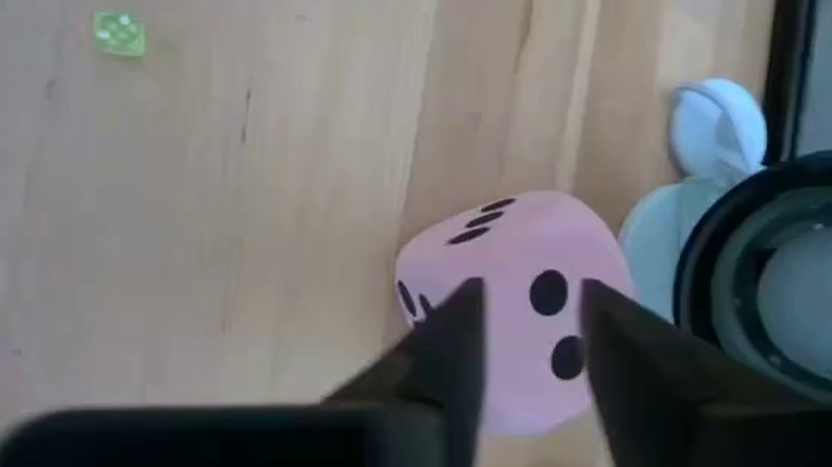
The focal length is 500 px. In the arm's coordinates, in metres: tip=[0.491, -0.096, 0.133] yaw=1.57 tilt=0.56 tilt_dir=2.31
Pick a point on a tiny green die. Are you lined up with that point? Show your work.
Tiny green die: pixel (120, 33)
Going straight down, the gripper lands at: (384, 257)
Offset right in the image ≈ -0.105 m
Offset up in the image ≈ 0.090 m
Image right, in the arm's axes = (cos(yaw), sin(yaw)) = (cos(1.57), sin(1.57)) = (0.001, 1.000)
Image up, in the arm's axes = (-sin(yaw), cos(yaw)) = (-1.000, 0.001)
Move = offset right × image right + offset up × image up = -0.105 × (0.001, 1.000) + 0.090 × (-1.000, 0.001) = (-0.090, -0.105) m
Goal = tip + move = (0.491, -0.096) + (-0.090, -0.105) = (0.401, -0.201) m
Distance to move = √((-0.090)² + (-0.105)²) = 0.138 m
Lined up (within 0.02 m)? 0.138 ≥ 0.02, so no
